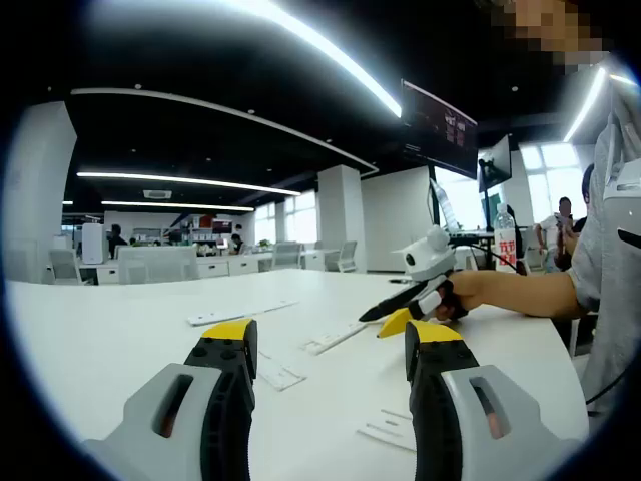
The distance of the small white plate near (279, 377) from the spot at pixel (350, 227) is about 4.61 m.
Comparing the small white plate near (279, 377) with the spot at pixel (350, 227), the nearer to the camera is the small white plate near (279, 377).
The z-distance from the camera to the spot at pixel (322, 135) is 3.52 m.
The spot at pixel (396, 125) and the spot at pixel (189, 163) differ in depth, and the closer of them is the spot at pixel (396, 125).
